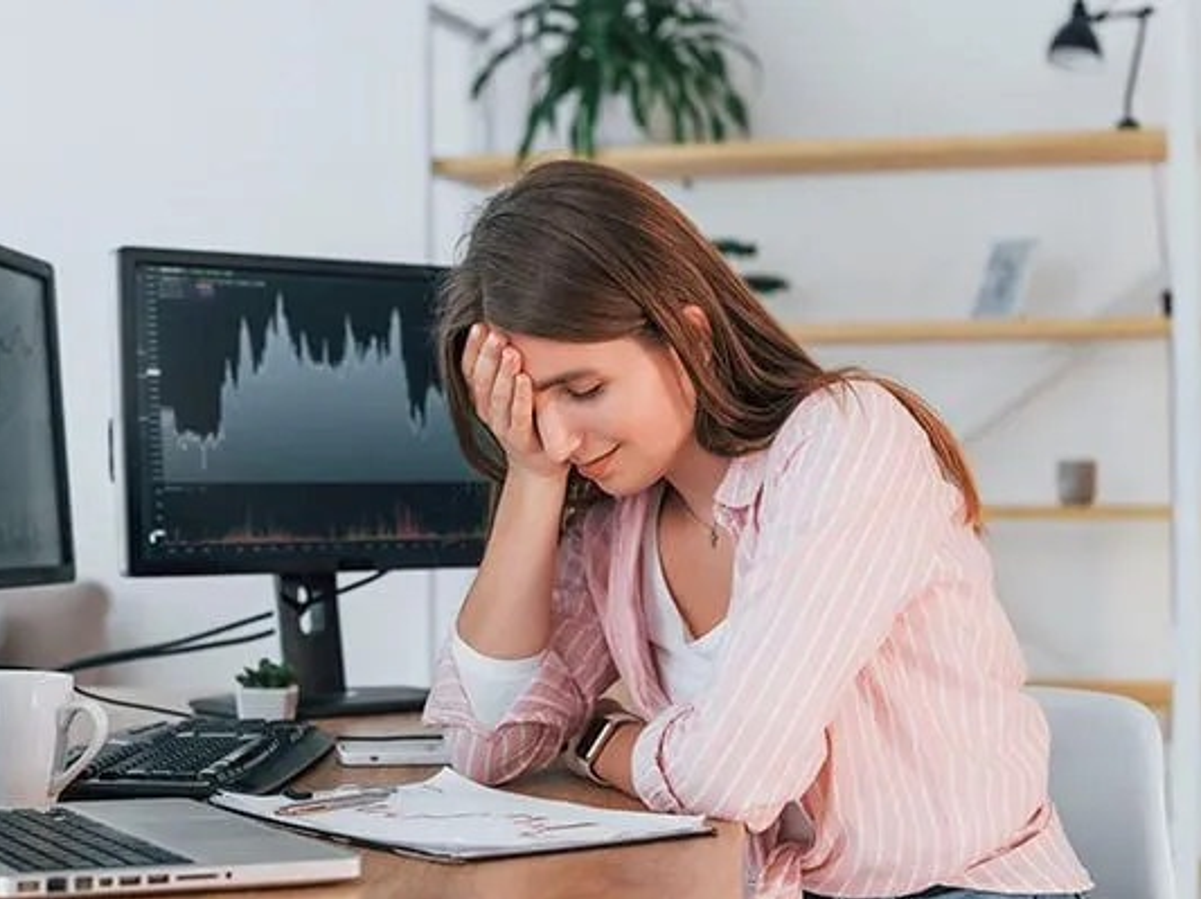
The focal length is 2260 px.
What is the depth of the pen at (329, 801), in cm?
151.0
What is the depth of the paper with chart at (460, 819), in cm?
142.5
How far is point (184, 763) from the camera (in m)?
1.684
